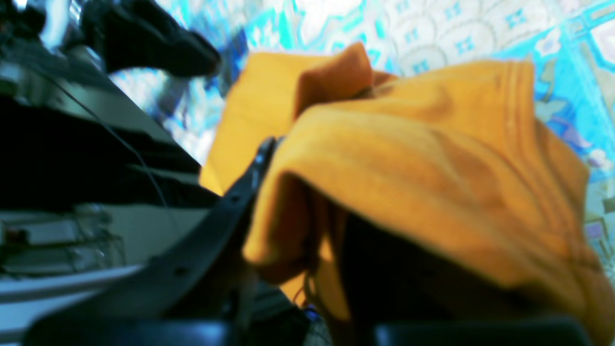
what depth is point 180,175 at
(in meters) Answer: 1.121 m
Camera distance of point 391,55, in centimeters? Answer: 22.4 cm
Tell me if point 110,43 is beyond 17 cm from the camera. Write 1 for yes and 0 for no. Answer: 1
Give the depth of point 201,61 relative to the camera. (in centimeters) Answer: 25.6 cm
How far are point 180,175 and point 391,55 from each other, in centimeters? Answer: 107.1 cm
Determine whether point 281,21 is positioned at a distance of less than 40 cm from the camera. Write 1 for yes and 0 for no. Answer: 1
